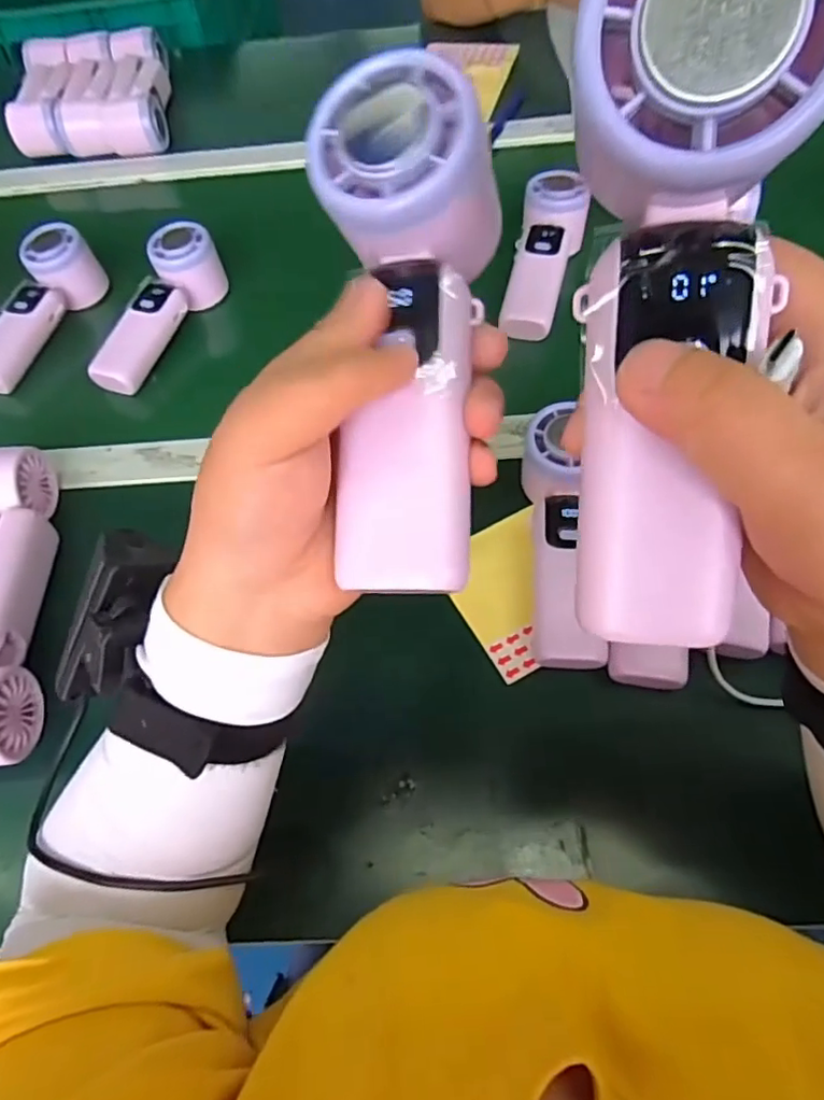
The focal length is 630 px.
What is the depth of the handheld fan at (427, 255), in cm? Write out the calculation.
Endpoints: (396, 50), (430, 592)
Real size ~ 17.7 cm
Size in the image = sqrt((430 - 396)**2 + (592 - 50)**2) = 543 px
Distance from the camera = focal length * real size / size in the image = 630 * 17.7 / 543 = 20.5 cm
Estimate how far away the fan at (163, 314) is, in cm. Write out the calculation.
Endpoints: (206, 228), (126, 396)
Real size ~ 16.1 cm
Size in the image = sqrt((206 - 126)**2 + (396 - 228)**2) = 186 px
Distance from the camera = focal length * real size / size in the image = 630 * 16.1 / 186 = 54.5 cm
